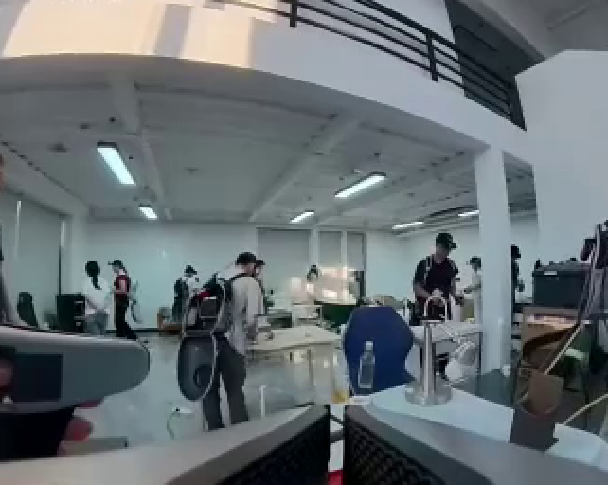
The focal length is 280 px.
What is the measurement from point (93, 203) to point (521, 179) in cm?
788.9

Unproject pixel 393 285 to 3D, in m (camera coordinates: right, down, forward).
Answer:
(1.753, 0.834, 5.410)

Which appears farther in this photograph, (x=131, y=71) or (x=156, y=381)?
(x=156, y=381)

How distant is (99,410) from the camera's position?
238.4 cm

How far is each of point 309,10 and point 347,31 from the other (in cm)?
37.2

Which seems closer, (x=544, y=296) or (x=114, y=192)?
(x=544, y=296)

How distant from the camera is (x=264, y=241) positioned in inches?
225.83

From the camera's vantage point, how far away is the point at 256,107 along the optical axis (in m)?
2.56

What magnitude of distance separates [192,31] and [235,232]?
4.61 metres

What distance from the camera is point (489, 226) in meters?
2.49

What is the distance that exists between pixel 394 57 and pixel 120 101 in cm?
241.3

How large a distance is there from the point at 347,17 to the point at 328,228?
3.65 m

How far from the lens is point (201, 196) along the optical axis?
5315mm

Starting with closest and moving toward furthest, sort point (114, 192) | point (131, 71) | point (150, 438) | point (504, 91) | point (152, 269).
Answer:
point (131, 71)
point (150, 438)
point (504, 91)
point (114, 192)
point (152, 269)

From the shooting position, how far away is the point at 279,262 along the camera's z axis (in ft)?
18.66

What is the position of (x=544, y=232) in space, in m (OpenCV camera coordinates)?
(2.707, -0.177, 2.585)

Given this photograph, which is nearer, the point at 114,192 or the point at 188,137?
the point at 188,137

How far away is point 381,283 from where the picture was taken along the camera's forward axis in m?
5.39

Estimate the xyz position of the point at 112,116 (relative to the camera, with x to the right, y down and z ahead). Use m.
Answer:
(-1.866, -1.233, 2.483)

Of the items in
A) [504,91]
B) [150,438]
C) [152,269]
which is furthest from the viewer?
[152,269]

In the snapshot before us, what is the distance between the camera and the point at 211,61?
1.62 m

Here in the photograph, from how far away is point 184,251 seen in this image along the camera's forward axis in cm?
582.3

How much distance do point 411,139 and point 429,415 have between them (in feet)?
10.17
